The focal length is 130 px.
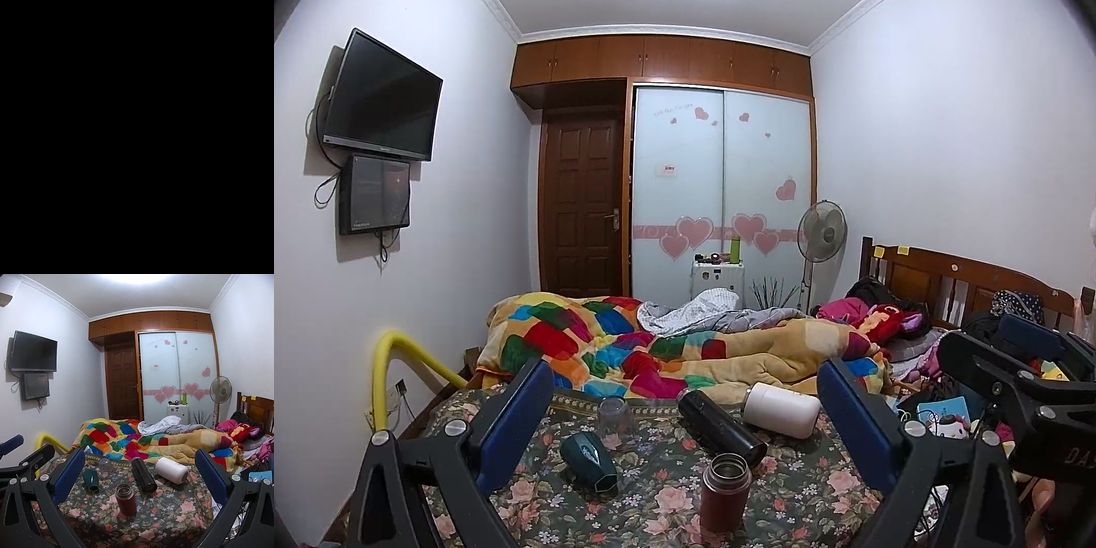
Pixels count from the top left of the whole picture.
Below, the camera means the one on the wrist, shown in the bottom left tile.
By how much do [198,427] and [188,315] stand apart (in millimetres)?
2222

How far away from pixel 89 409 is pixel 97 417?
36.9 centimetres

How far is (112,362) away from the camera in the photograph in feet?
9.661

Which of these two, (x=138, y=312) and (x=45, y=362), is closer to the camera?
(x=45, y=362)

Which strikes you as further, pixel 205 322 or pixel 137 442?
pixel 205 322

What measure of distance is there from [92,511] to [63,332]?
7.139 ft

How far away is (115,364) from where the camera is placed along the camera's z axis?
2.943 m

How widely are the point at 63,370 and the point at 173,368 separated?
1838mm

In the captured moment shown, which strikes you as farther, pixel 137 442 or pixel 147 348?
pixel 147 348

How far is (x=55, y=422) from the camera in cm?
150.2

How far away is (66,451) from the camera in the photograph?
1.547 metres

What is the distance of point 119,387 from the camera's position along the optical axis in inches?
119.52

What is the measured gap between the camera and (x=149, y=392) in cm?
235.2

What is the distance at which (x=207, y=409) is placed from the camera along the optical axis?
7.111 feet

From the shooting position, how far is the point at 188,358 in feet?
6.843

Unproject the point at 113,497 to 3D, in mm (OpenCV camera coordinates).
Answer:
(-93, 331, 418)

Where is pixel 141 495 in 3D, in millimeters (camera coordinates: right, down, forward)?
(15, 321, 423)
